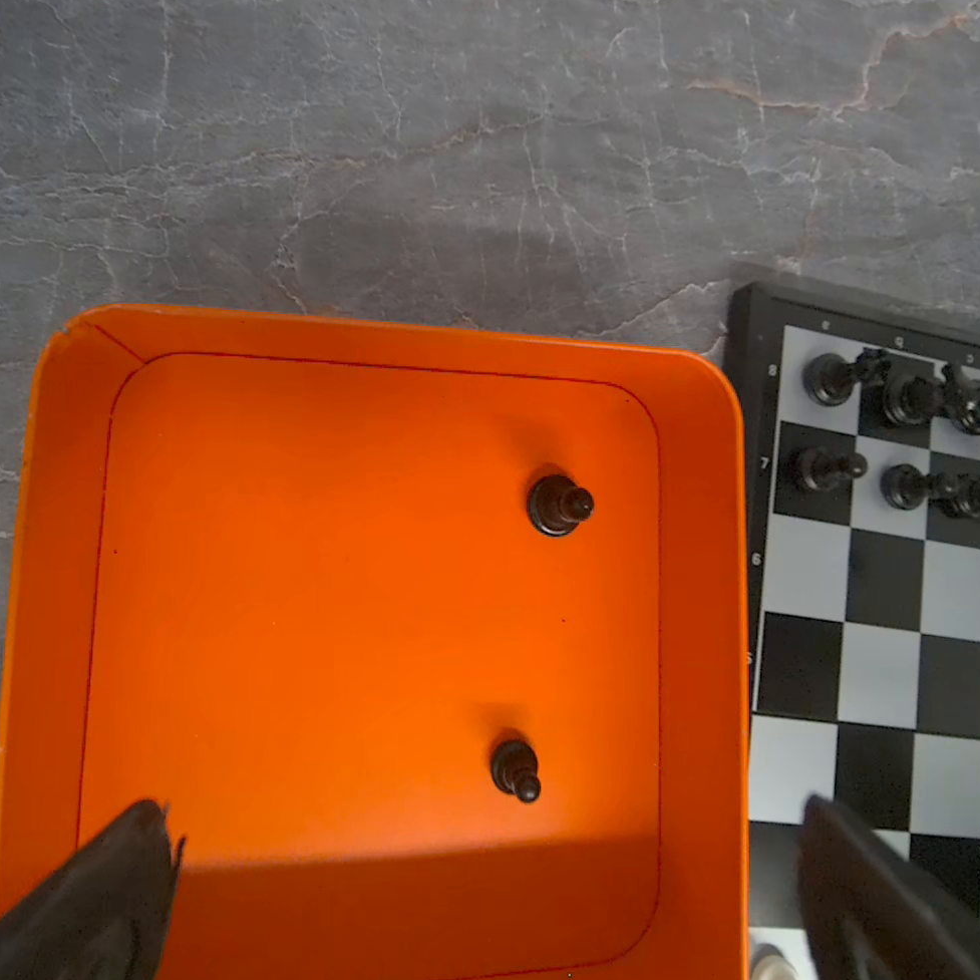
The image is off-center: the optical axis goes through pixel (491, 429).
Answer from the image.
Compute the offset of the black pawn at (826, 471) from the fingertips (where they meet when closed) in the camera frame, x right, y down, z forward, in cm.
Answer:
[11.6, -4.3, 13.7]
